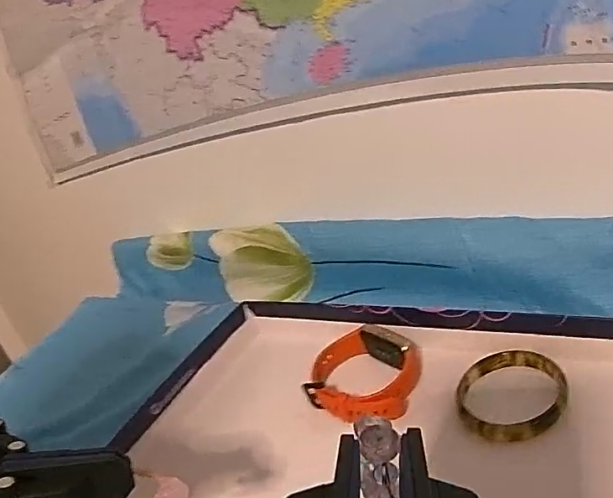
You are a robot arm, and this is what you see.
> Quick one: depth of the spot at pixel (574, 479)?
Approx. 0.196 meters
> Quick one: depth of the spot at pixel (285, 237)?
Approx. 0.462 meters
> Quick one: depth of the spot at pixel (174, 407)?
Approx. 0.333 meters
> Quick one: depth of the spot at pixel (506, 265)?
Approx. 0.337 meters
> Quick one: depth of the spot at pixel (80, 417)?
Approx. 0.381 meters
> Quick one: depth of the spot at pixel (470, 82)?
Approx. 0.319 meters
